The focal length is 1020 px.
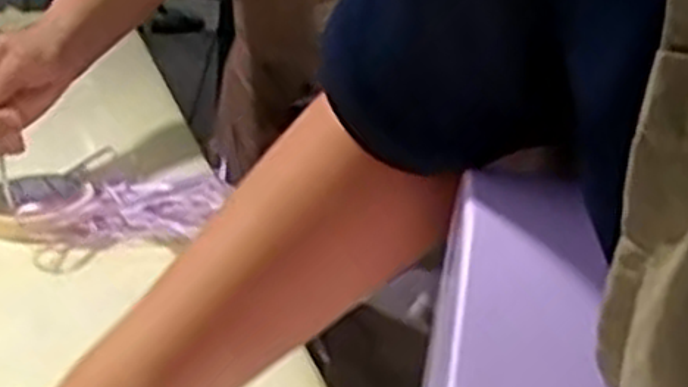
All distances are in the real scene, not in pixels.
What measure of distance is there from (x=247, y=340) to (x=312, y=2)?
0.653 metres

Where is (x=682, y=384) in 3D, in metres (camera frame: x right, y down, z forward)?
(0.066, 0.038, 0.203)

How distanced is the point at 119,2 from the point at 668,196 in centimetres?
69.4

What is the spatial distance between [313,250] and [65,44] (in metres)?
0.474

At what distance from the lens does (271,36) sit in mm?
1029

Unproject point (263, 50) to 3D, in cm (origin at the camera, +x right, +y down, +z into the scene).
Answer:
(-8.2, -14.5, 104.5)

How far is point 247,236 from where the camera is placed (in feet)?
1.247

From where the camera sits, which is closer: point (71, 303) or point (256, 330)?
point (256, 330)

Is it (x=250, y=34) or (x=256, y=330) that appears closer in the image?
(x=256, y=330)

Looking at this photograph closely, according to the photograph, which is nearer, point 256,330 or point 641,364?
point 641,364

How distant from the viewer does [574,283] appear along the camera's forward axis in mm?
289

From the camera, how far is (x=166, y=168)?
873 mm

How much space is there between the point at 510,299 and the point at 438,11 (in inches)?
3.18

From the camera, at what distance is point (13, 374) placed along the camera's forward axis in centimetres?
55.6

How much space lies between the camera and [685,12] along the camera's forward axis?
0.189 m

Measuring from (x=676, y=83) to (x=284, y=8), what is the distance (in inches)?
32.31

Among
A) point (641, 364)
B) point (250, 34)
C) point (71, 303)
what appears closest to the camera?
point (641, 364)

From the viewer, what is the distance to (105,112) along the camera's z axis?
108.9 cm

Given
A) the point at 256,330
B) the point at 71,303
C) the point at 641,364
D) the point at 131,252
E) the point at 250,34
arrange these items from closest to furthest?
the point at 641,364 < the point at 256,330 < the point at 71,303 < the point at 131,252 < the point at 250,34

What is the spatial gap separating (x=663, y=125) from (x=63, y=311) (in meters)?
0.503

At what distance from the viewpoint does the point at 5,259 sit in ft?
2.297

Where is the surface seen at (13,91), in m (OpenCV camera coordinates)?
(-0.247, -0.076, 0.753)

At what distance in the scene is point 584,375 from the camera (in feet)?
0.893
